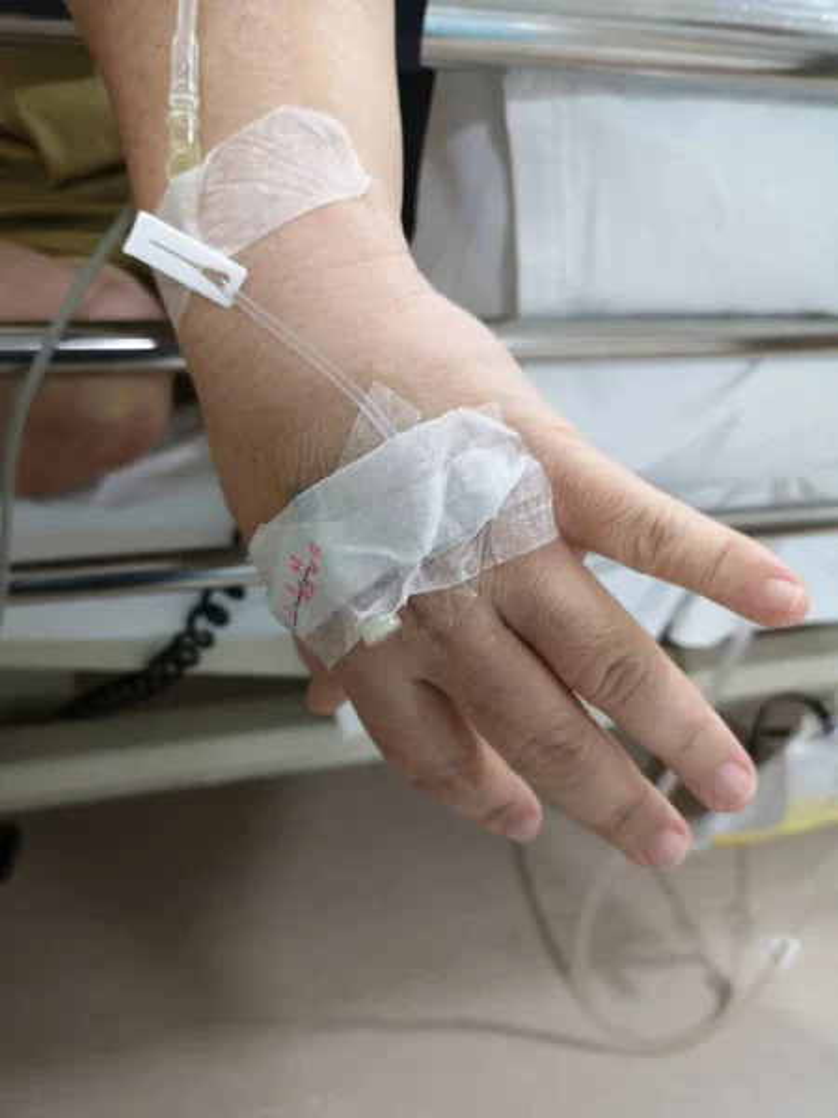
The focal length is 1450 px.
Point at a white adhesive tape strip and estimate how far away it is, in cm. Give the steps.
Pixel: (401, 530)
Endpoints: (270, 600), (531, 459)
Apparent span = √((531 - 270)² + (600 - 459)²) = 297 px
True span ≈ 8.0 cm
Distance = focal length × true span / apparent span = 1450 × 8.0 / 297 = 39.1 cm
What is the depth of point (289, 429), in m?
0.401
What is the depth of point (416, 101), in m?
0.498
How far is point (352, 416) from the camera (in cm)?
39.4
